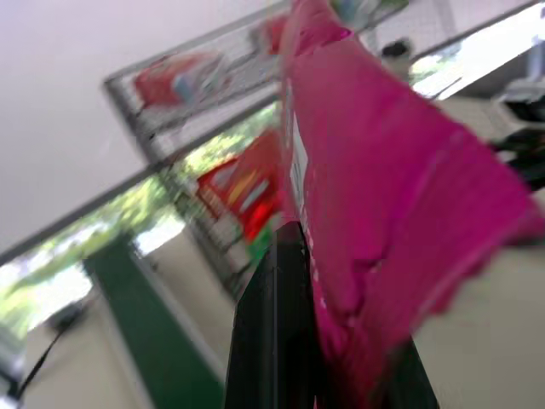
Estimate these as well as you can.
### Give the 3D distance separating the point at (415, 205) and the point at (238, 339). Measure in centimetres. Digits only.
4.1

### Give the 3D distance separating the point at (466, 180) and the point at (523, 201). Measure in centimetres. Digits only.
0.9

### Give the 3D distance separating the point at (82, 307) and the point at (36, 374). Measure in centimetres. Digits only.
12.3

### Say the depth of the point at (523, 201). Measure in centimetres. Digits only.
4.7

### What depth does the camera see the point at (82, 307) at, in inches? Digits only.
24.8

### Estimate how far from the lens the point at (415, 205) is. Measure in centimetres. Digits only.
6.2

